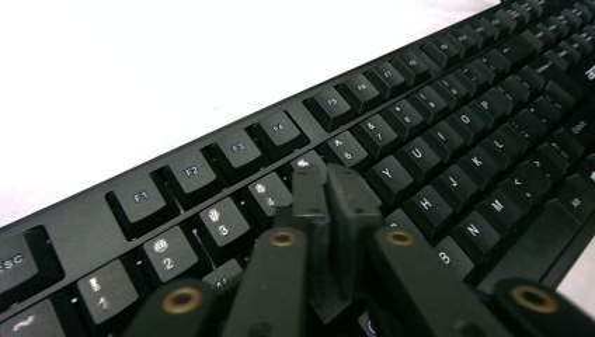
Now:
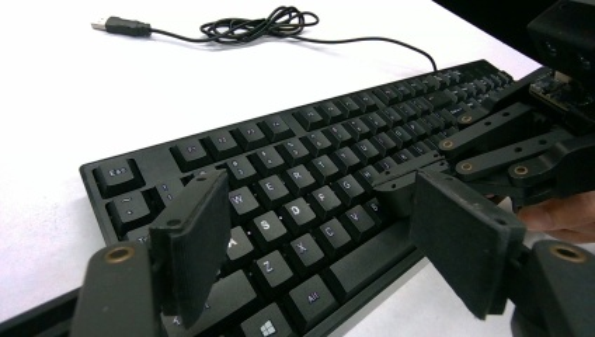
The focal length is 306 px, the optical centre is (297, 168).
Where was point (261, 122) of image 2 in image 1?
[255, 126]
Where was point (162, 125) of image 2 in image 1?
[106, 134]
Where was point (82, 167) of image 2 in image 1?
out of view
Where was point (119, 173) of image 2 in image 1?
[12, 267]
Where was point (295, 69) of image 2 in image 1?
[303, 14]
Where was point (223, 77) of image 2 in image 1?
[198, 39]
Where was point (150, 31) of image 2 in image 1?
out of view
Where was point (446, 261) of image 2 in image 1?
on the gripper
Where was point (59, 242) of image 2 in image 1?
out of view
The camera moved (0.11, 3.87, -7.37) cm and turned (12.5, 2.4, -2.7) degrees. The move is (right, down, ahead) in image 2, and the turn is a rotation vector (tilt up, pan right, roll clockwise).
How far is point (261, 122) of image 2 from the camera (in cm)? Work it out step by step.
In image 1: (255, 126)
Lens distortion: small
With the camera's turn undone = (255, 126) rotated by (-12.5, -2.4, 2.7) degrees = (243, 191)
Shift in y = 191 − 122 = 69 px
Pixels from centre = 191 − 168 = 23 px
Depth = (focal length × move down − pixels from centre × move ahead) / shift = (306 × 3.87 − 23 × (-7.37)) / 69 = (1184.22 − (-169.51)) / 69 = 1353.73 / 69 = 19.6 cm
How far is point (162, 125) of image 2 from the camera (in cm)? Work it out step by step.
In image 1: (106, 134)
Lens distortion: small
With the camera's turn undone = (106, 134) rotated by (-12.5, -2.4, 2.7) degrees = (89, 191)
Shift in x = 89 − 162 = -73 px
Pixels from centre = 89 − 297 = -208 px
Depth = (focal length × move right − pixels from centre × move ahead) / shift = (306 × 0.11 − (-208) × (-7.37)) / (-73) = (33.66 − 1532.96) / (-73) = -1499.3 / (-73) = 20.5 cm
